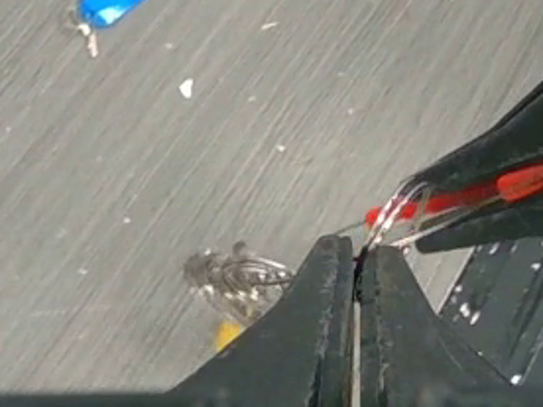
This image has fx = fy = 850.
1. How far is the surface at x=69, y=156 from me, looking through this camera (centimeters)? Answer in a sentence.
Relative to the camera, the surface at x=69, y=156 sits at a depth of 46.5 centimeters.
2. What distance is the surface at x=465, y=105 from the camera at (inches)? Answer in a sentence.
The surface at x=465, y=105 lies at roughly 20.6 inches from the camera.
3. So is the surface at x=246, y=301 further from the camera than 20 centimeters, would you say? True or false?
True
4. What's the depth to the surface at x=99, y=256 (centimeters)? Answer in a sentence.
The z-distance from the camera to the surface at x=99, y=256 is 45.6 centimeters.
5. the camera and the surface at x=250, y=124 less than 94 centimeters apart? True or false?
True
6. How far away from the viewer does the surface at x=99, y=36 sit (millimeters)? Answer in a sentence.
The surface at x=99, y=36 lies at roughly 485 millimeters from the camera.
